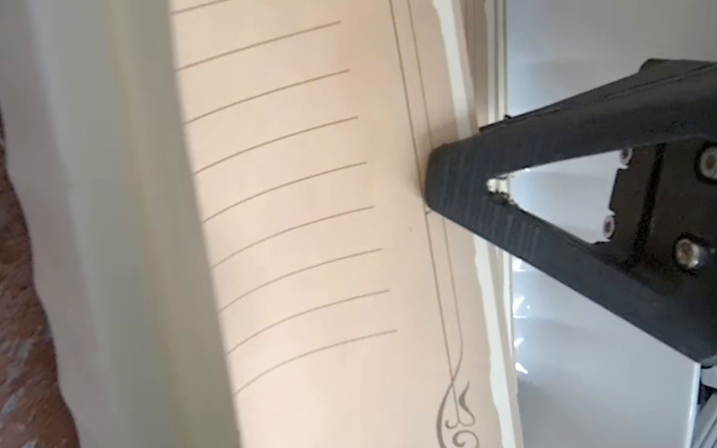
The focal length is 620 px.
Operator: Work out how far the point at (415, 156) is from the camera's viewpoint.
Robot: 205 mm
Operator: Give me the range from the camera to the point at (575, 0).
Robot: 252 mm
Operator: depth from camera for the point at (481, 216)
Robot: 175 mm
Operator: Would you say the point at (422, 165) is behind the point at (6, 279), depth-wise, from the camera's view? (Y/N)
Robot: Y
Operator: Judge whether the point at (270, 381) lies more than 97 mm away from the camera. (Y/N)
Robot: Y
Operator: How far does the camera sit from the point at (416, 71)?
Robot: 206 mm
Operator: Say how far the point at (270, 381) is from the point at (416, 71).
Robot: 102 mm
